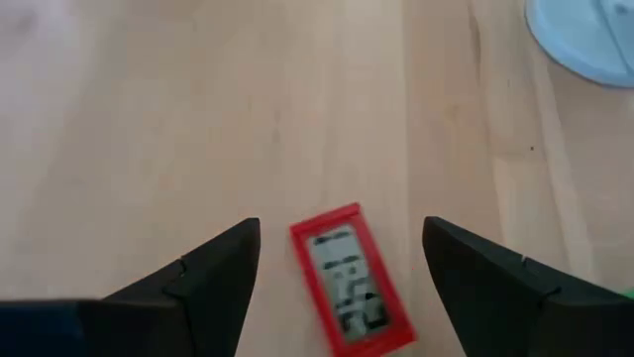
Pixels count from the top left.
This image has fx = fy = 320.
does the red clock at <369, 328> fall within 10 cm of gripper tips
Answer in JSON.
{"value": true}
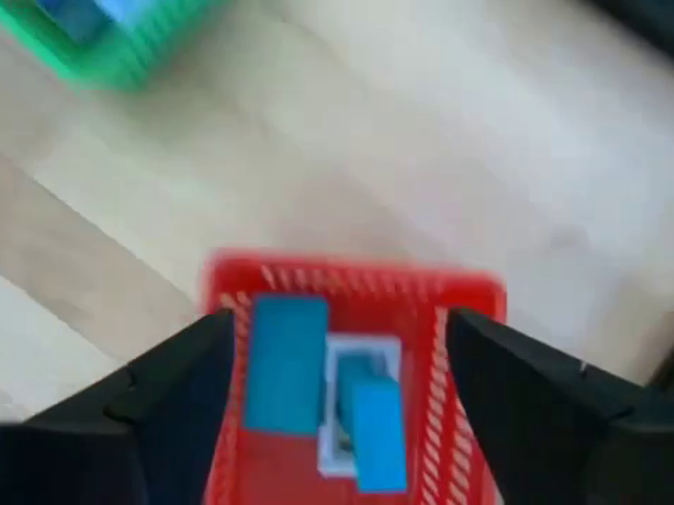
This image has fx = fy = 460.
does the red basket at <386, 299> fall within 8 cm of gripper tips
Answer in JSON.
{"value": false}
